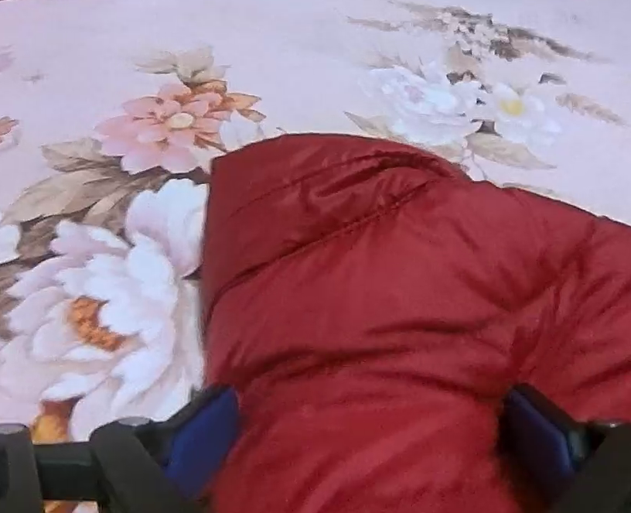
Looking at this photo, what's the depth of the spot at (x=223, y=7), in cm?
44.4 cm.
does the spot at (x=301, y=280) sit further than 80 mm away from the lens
Yes.
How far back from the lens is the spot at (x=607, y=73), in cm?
Approximately 39.3 cm.
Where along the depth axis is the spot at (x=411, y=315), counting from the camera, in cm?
Its depth is about 14.3 cm.
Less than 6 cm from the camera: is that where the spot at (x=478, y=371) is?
No.
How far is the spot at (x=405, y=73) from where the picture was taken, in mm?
Depth: 368 mm.
